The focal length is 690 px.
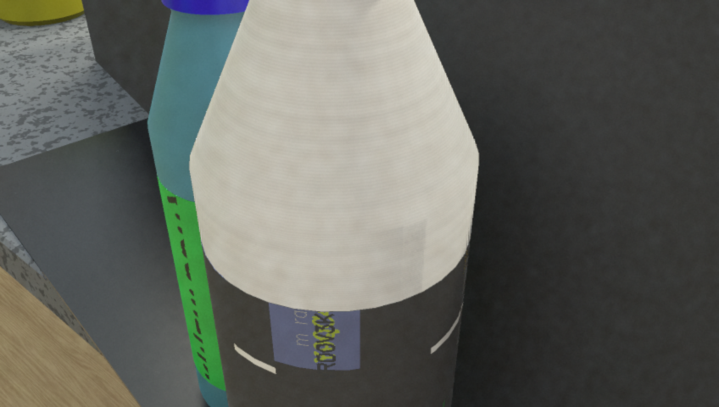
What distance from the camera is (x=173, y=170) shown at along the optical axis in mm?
188

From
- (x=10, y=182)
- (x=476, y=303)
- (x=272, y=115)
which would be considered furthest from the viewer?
(x=10, y=182)

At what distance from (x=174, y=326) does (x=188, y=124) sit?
12.8 cm

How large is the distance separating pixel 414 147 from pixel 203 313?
12.0 centimetres

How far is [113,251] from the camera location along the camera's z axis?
32.2 cm

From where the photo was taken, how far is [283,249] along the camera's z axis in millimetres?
125

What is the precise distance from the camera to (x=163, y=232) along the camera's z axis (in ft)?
1.096

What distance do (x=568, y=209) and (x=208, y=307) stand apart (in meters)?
0.113

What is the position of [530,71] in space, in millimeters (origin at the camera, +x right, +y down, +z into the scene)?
(40, -31, 161)

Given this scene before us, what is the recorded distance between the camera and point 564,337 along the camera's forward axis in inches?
7.21

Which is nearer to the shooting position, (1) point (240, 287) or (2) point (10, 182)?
(1) point (240, 287)

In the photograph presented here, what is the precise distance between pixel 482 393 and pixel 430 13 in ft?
0.402

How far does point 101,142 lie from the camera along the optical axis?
15.99 inches

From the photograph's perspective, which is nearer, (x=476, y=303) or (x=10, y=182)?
(x=476, y=303)

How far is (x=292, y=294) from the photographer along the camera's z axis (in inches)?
5.13

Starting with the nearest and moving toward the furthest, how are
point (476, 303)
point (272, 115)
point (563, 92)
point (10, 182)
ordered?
point (272, 115)
point (563, 92)
point (476, 303)
point (10, 182)

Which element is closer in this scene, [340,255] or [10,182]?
[340,255]

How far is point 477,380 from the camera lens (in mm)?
225

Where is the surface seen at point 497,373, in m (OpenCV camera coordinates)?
(0.043, 0.053, 0.215)

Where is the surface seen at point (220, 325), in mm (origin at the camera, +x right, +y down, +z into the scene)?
(-31, 27, 154)

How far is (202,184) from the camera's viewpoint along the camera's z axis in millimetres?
132

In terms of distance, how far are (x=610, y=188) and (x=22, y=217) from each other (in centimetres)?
29.5
